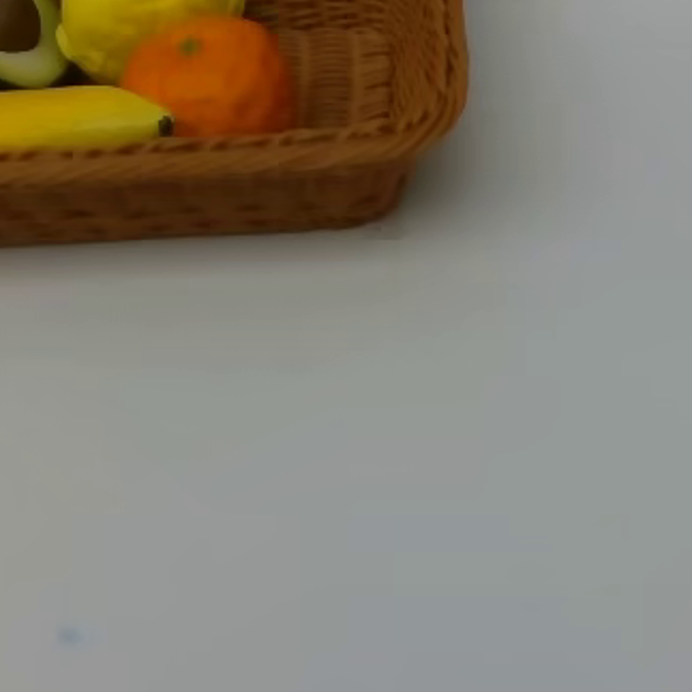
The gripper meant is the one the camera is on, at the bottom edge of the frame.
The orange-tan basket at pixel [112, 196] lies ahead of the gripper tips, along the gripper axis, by 41.3 centimeters.
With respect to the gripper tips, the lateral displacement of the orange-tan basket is 9.8 centimeters to the left.
